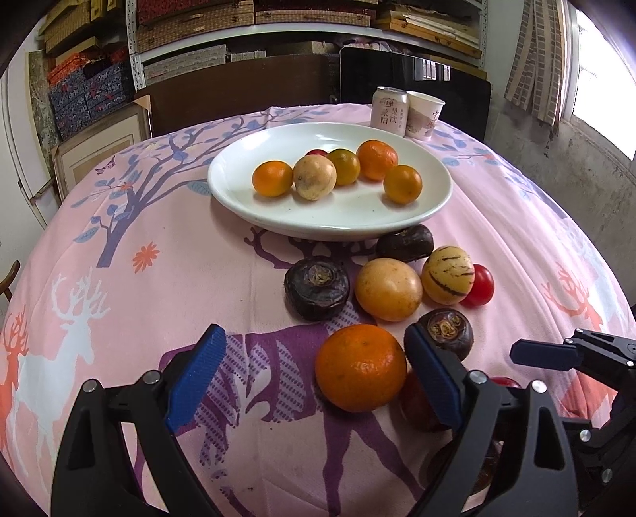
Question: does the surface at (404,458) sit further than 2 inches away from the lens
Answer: Yes

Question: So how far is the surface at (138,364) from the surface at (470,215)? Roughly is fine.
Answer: Estimated: 33 centimeters.

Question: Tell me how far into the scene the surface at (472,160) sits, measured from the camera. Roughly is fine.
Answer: Estimated at 32 centimeters.

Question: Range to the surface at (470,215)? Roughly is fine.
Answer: I'd estimate 23 centimeters.

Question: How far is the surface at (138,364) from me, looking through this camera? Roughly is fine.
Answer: The depth is 12 centimeters.

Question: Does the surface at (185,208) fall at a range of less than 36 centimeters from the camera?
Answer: Yes

